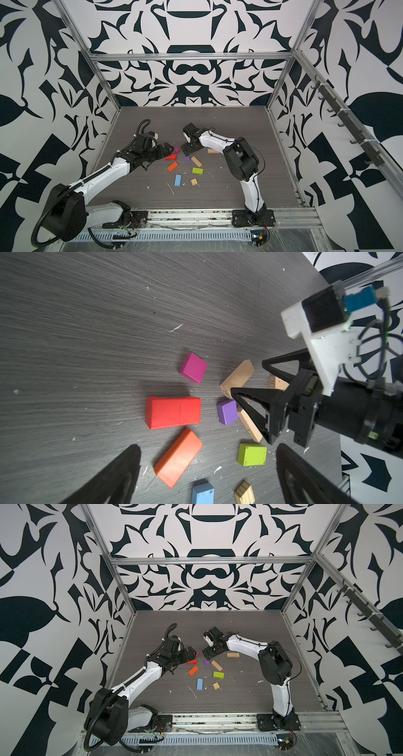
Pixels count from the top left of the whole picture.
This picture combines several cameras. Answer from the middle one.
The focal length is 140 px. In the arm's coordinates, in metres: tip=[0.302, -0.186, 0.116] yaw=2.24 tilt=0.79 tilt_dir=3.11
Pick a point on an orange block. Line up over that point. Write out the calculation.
Orange block: pixel (177, 458)
Going straight down, the gripper lands at: (168, 427)
Gap right in the picture ≈ 0.017 m
Gap up in the picture ≈ -0.039 m
Picture right, in the arm's axes = (cos(yaw), sin(yaw)) = (cos(2.24), sin(2.24)) = (-0.620, 0.784)
Picture up, in the arm's axes = (-sin(yaw), cos(yaw)) = (-0.784, -0.620)
Move = gap right × picture right + gap up × picture up = 0.017 × (-0.620, 0.784) + (-0.039) × (-0.784, -0.620) = (0.020, 0.038) m
Target = tip + move = (0.302, -0.186) + (0.020, 0.038) = (0.322, -0.148) m
Length of the move = √(0.020² + 0.038²) = 0.043 m
Lined up before the move (within 0.02 m)? 0.043 ≥ 0.02, so no
